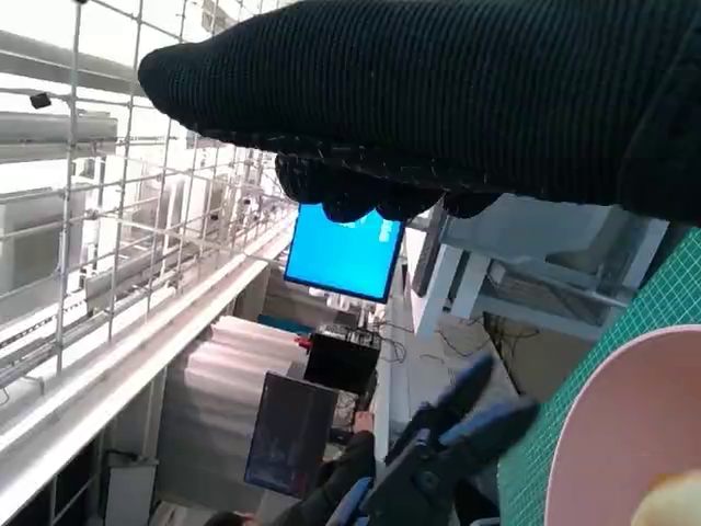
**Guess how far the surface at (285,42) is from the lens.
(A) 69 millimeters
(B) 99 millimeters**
A

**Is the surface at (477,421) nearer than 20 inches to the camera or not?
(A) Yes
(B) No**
A

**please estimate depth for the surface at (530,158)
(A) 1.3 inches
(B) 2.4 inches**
B

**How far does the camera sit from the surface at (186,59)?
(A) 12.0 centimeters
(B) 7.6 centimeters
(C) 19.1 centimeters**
B

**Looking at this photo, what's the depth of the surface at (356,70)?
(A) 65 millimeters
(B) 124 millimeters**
A

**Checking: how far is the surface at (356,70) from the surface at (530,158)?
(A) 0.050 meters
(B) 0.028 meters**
B

